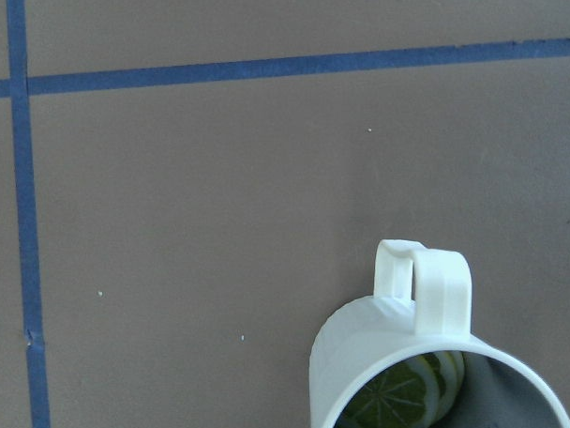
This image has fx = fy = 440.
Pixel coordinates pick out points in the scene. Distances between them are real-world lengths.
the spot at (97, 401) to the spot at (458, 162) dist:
23 centimetres
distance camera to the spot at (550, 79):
23 centimetres
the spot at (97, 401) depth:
23 centimetres
